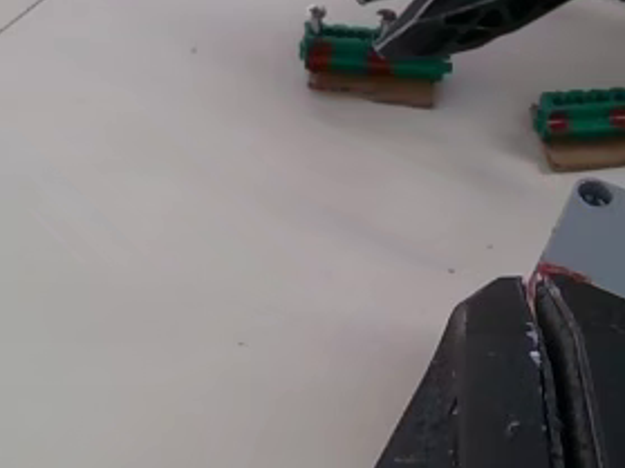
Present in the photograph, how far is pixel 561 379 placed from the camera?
0.237ft

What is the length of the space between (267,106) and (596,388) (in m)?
0.230

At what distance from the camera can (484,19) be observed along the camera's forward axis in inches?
9.97

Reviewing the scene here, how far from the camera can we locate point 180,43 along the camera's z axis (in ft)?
1.020

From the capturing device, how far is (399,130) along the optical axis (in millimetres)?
279

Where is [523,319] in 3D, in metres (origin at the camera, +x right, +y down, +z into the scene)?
(0.019, 0.008, 0.078)

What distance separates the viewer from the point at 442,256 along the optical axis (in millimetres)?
247

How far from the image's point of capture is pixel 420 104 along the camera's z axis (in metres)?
0.283

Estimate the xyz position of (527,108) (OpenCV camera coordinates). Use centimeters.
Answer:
(7.1, -4.2, 28.6)

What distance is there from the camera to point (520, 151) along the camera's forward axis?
274mm

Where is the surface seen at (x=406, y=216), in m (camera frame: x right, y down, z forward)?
(0.028, -0.005, 0.258)

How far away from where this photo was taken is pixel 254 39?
0.311 m

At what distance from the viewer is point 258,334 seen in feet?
0.759
